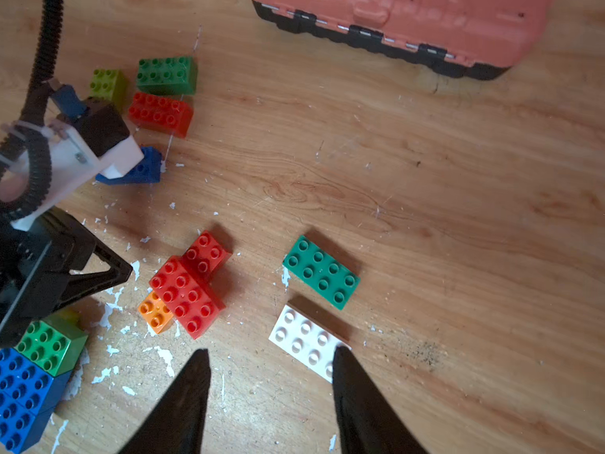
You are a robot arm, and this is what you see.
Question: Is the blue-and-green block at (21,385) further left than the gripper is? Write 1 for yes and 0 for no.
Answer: 1

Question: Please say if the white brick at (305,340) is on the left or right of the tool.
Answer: Right

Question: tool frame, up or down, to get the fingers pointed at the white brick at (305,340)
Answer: Down

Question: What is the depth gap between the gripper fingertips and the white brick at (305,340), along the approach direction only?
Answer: About 9.6 cm

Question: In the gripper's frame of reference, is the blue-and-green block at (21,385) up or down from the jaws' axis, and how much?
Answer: 14.8 cm down

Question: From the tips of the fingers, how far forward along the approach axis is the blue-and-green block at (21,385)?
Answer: About 8.3 cm

